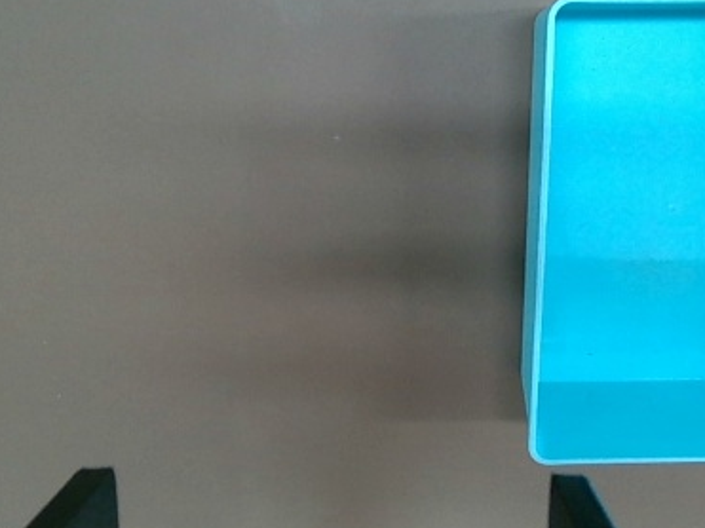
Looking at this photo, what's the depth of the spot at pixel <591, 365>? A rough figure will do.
24 inches
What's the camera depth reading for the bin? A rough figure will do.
19 inches
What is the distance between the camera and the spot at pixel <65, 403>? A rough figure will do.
26 inches
